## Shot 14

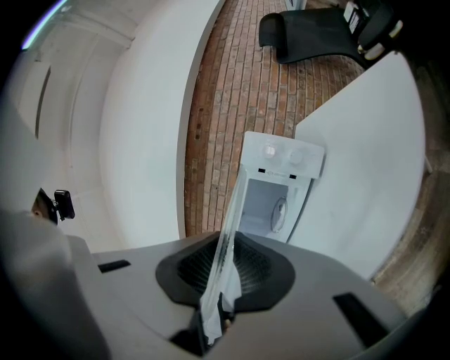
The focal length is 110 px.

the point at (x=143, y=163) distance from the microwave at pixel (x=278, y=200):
982 millimeters
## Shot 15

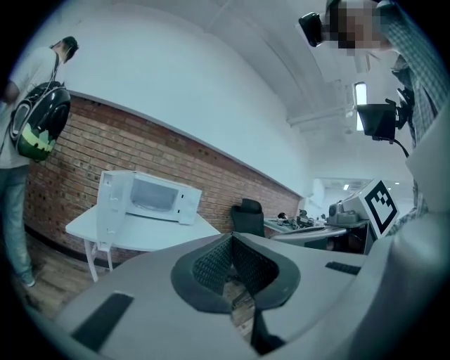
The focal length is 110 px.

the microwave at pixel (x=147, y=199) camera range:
725 millimeters
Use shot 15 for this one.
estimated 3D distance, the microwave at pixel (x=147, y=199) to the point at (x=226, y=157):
909 millimeters
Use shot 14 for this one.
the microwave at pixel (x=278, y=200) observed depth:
542 millimeters
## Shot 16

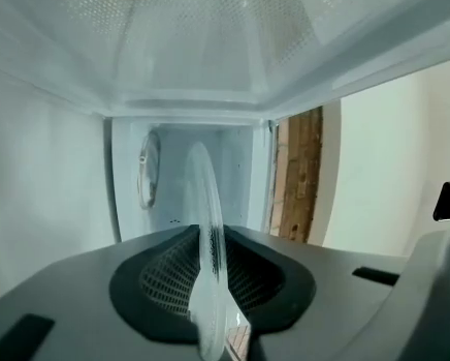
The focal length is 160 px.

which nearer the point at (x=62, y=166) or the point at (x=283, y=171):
the point at (x=62, y=166)
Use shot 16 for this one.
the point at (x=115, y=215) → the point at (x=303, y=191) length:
720 millimeters
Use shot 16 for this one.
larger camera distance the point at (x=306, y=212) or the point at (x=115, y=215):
the point at (x=306, y=212)
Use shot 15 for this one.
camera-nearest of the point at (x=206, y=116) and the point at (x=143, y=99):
the point at (x=143, y=99)
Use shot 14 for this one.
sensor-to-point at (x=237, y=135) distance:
636 millimeters
